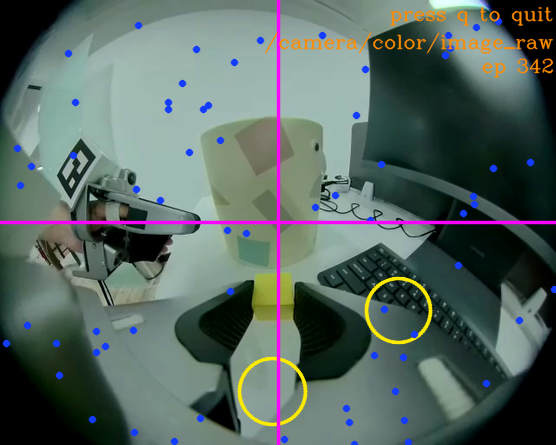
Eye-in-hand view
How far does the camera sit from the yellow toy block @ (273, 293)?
95 mm
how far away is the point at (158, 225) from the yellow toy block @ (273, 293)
126 mm
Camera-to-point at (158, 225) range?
104 mm
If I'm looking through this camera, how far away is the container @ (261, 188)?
128 mm
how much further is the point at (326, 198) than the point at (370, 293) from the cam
285 mm
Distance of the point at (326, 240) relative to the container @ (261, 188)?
166 mm
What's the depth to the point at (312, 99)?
461 mm
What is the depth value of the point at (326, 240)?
234 mm
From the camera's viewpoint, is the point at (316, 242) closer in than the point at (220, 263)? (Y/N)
N
